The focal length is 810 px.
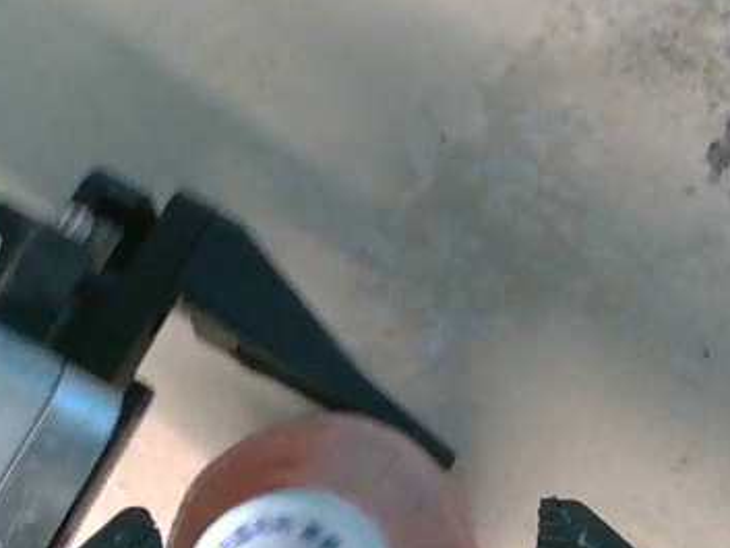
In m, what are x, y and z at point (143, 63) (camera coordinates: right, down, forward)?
(-0.097, -0.092, 0.351)

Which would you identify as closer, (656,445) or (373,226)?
(656,445)

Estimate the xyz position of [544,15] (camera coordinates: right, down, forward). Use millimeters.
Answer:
(76, -110, 347)

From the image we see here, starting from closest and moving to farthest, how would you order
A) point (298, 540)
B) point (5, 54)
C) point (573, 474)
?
point (298, 540), point (573, 474), point (5, 54)

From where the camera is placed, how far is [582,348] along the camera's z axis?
0.310 meters

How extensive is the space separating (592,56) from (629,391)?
0.139m

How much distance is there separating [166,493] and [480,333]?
0.134 metres

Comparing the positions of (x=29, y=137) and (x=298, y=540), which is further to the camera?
(x=29, y=137)

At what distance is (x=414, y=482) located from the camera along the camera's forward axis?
166 mm

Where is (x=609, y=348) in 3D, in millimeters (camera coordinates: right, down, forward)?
(92, 28, 309)

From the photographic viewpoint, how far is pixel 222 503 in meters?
0.164

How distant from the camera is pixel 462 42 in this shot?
1.134ft

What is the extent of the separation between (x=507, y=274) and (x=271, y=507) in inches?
8.50

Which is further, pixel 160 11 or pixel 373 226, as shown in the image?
pixel 160 11

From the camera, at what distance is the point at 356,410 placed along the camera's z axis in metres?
0.179

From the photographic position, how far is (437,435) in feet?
0.999

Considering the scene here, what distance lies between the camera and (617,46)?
0.342 m

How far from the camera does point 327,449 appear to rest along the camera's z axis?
6.59 inches

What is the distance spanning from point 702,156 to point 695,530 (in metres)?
0.144

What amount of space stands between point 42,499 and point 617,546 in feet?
0.229

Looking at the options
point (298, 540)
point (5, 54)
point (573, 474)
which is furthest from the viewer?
point (5, 54)

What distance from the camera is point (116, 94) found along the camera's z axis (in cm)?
34.8

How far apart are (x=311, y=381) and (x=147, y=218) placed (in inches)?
1.94
